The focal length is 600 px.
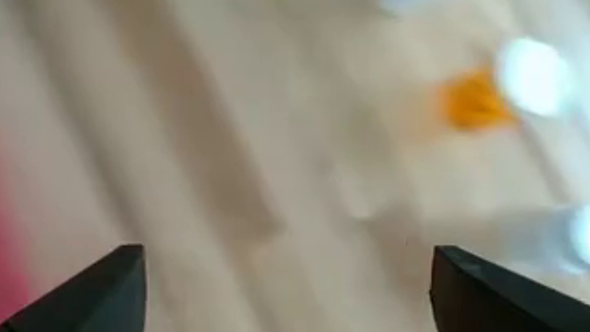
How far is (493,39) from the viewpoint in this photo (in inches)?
17.33

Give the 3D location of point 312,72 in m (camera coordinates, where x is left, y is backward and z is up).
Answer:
(-0.010, -0.388, 0.060)

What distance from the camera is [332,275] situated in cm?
37.2

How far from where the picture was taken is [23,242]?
0.314 meters

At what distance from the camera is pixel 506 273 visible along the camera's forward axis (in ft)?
0.311

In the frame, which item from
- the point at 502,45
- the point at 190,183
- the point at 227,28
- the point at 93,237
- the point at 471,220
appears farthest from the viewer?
the point at 502,45

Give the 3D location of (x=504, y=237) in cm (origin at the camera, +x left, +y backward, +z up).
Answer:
(-13.1, -39.0, -4.5)

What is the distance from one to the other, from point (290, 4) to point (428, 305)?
21.3 cm

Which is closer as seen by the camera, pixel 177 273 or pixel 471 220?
pixel 177 273

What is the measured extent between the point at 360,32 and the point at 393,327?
19.2 centimetres

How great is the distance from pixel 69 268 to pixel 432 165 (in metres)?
0.239

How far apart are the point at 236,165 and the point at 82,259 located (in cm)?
10.5

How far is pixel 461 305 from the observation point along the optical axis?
9.6 cm

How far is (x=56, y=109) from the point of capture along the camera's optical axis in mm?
330

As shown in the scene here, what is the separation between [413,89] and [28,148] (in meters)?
0.249

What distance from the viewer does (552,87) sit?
0.366 meters

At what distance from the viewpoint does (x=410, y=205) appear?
39.7 centimetres

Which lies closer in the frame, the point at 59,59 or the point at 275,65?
the point at 59,59

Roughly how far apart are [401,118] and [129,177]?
0.182m

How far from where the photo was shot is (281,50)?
1.259 ft

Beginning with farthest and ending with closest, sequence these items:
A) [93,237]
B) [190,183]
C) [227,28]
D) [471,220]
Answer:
1. [471,220]
2. [227,28]
3. [190,183]
4. [93,237]

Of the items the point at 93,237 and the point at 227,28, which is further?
the point at 227,28

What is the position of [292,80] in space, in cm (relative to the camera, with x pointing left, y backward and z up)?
(0.3, -38.3, 5.5)
